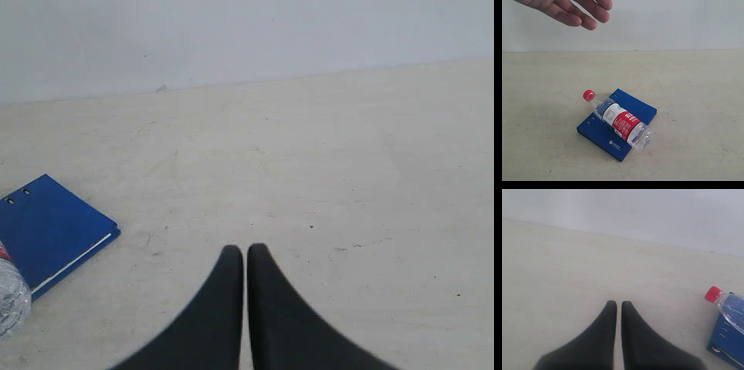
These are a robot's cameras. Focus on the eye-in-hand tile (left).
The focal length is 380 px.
- How much more must the gripper move forward for its fingers to be level with the binder located at x=50, y=227? No need to be exact.
- The forward distance from the fingertips along the tool axis to the binder located at x=50, y=227 is 10 inches.
- How far do the fingertips need to slide left or right to match up with the binder located at x=50, y=227? No need to be exact.
- Relative to the jaws, the side-to-side position of the binder located at x=50, y=227 is 8 inches to the left.
